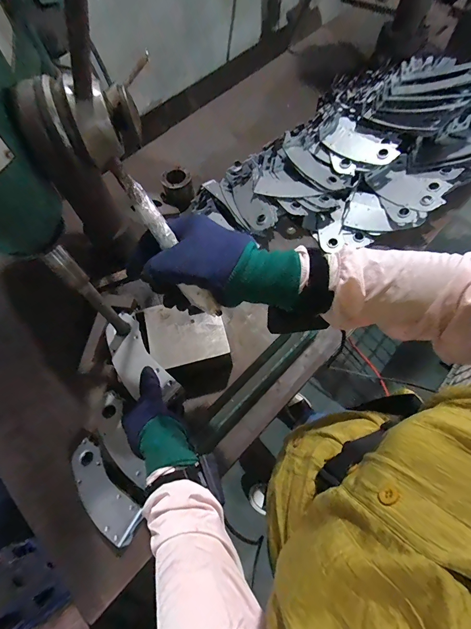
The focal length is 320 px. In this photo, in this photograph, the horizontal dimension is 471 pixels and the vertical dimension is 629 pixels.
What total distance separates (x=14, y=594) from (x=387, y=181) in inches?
47.08

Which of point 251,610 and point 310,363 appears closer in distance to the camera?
point 251,610

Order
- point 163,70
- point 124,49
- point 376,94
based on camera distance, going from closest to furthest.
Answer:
point 376,94 < point 124,49 < point 163,70

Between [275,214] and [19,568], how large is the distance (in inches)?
36.95

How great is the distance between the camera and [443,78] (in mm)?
672

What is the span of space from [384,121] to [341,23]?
0.80 meters

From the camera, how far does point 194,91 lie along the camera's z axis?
139.5cm

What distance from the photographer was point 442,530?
18.1 centimetres

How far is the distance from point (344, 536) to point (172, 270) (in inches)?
9.77

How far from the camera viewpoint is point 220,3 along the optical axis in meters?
1.26

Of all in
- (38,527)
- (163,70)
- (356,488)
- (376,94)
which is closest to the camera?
(356,488)

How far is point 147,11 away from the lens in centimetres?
110.2

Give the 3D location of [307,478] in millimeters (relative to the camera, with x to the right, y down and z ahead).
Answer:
(79, 178, 349)

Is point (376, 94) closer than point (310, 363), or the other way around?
point (310, 363)

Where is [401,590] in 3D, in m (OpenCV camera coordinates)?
(0.089, 0.148, 0.172)

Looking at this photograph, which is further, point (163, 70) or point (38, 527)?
point (163, 70)

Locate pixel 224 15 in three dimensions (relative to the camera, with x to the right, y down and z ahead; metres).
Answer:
(-0.043, -1.213, 1.300)

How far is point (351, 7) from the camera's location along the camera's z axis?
116.8 centimetres

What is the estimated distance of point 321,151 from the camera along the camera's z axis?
78.8 centimetres

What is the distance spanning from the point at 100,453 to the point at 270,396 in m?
0.33

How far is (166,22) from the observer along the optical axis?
3.802 ft

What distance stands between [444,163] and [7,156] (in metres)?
0.89

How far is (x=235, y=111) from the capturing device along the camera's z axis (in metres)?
0.95
